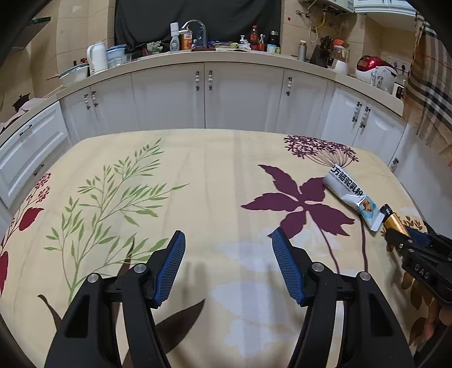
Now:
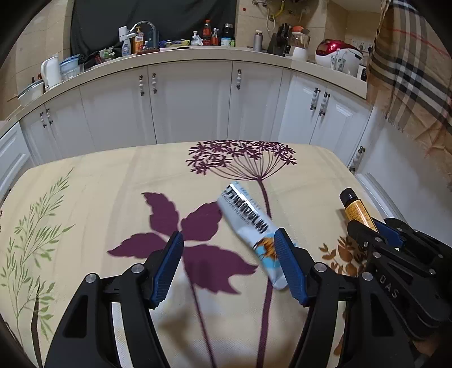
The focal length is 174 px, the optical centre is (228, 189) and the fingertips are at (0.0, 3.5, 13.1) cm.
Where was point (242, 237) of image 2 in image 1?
[345, 200]
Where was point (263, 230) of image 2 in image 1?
[360, 194]
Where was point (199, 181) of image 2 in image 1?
[301, 162]
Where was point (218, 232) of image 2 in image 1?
[325, 197]
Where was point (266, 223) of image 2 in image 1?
[361, 190]
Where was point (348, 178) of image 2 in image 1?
[392, 177]
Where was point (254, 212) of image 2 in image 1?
[353, 184]
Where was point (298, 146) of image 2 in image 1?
[356, 149]
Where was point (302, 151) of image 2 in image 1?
[360, 153]
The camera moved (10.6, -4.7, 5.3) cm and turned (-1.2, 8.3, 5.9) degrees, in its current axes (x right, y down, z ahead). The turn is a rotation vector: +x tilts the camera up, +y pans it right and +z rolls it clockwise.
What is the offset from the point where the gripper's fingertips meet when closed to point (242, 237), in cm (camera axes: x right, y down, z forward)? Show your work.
In image 1: (345, 200)
Lens distortion: too large to triangulate
Depth by eye ≈ 14.9 cm
Right of the camera = (x - centre x) × depth / focal length = (242 - 228) × 14.9 / 174 = 1.2 cm
Down from the camera = (y - centre y) × depth / focal length = (237 - 189) × 14.9 / 174 = 4.1 cm
From the fingertips = (right, down, depth) - fingertips = (1.2, 4.1, 14.9) - (0.0, 3.5, 13.1) = (1.2, 0.6, 1.8) cm
Between the fingers? no
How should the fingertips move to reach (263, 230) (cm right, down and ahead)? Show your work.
In image 1: (360, 194)
Lens distortion: too large to triangulate
Depth by eye ≈ 13.8 cm
Right of the camera = (x - centre x) × depth / focal length = (263 - 228) × 13.8 / 174 = 2.8 cm
Down from the camera = (y - centre y) × depth / focal length = (230 - 189) × 13.8 / 174 = 3.3 cm
From the fingertips = (right, down, depth) - fingertips = (2.8, 3.3, 13.8) - (0.0, 3.5, 13.1) = (2.8, -0.2, 0.7) cm
Between the fingers? maybe
